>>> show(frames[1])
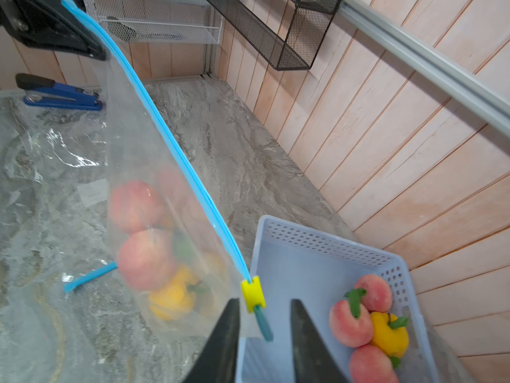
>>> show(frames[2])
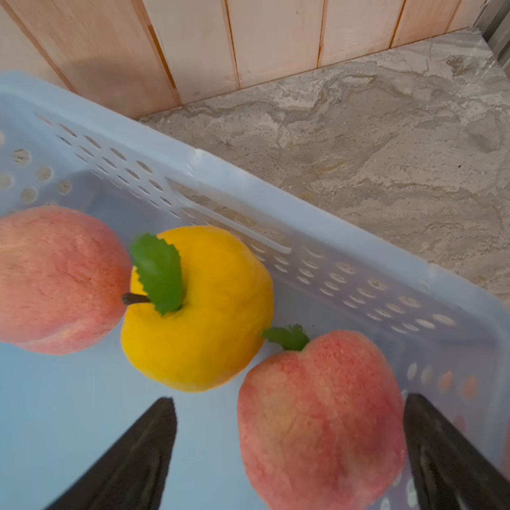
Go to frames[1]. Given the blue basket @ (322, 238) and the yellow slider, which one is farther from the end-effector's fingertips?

the blue basket

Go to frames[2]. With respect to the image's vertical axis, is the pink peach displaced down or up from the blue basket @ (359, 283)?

down

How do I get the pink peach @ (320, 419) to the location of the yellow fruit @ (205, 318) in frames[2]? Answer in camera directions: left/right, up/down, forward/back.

left: 4.7 centimetres, up: 3.5 centimetres, forward: 0.8 centimetres

